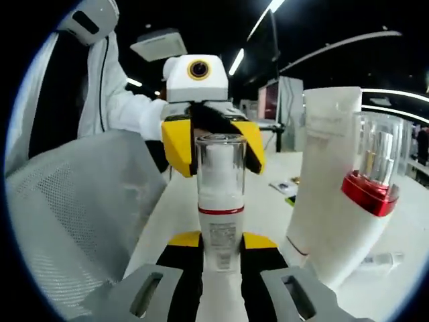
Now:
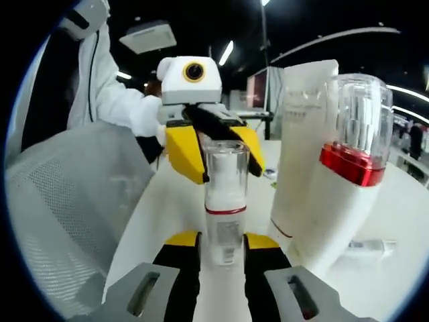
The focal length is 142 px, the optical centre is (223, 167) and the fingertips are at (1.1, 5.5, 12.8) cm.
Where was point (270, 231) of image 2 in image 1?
[285, 248]
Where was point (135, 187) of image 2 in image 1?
[145, 195]
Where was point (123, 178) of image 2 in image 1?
[134, 186]
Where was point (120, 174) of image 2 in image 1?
[130, 181]
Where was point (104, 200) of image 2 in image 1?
[114, 208]
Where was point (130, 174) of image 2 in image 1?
[141, 181]
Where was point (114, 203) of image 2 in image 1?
[124, 211]
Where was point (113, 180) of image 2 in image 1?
[124, 187]
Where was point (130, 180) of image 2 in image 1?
[140, 188]
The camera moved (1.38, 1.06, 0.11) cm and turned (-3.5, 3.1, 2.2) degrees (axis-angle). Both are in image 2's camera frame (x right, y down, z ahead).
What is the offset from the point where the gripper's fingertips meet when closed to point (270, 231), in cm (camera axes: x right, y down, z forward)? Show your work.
In image 1: (285, 248)
Lens distortion: too large to triangulate
Depth by eye ≈ 14.7 cm
Right of the camera ≈ 5.5 cm
Down from the camera ≈ 7.5 cm
Offset = (right, down, depth) - fingertips = (5.5, 7.5, 14.7) - (1.1, 5.5, 12.8) = (4.4, 2.0, 1.9) cm
Between the fingers? no
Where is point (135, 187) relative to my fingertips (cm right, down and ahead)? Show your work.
In image 1: (145, 195)
Lens distortion: too large to triangulate
Depth by eye ≈ 26.6 cm
Right of the camera ≈ -19.2 cm
Down from the camera ≈ 4.3 cm
Offset = (right, down, depth) - fingertips = (-19.2, 4.3, 26.6) - (1.1, 5.5, 12.8) = (-20.3, -1.2, 13.8) cm
Between the fingers? no
